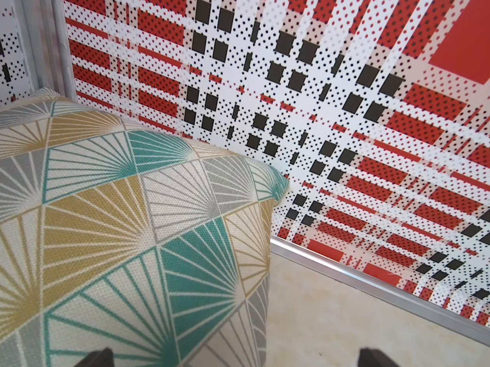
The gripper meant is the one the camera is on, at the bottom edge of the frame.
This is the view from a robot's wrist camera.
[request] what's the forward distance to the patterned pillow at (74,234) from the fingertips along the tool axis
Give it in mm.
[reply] ~90 millimetres.
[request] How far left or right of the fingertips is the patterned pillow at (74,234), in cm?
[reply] Left by 10.7 centimetres.
